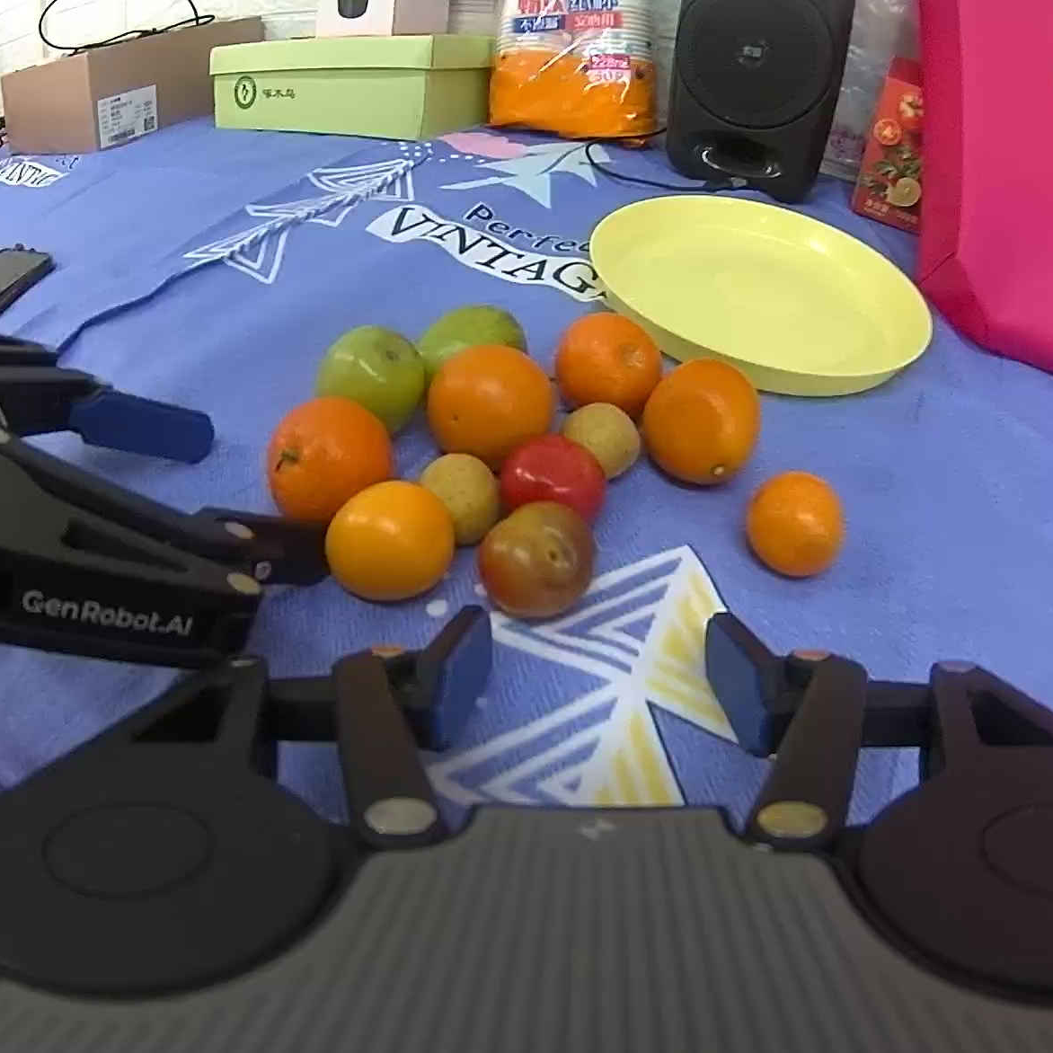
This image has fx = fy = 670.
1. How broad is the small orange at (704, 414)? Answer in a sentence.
The breadth of the small orange at (704, 414) is about 39 mm.
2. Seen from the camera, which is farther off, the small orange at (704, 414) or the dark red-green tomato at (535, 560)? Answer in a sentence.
Of the small orange at (704, 414) and the dark red-green tomato at (535, 560), the one with the larger depth is the small orange.
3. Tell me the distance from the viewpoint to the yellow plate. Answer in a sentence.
The range from the camera to the yellow plate is 353 mm.
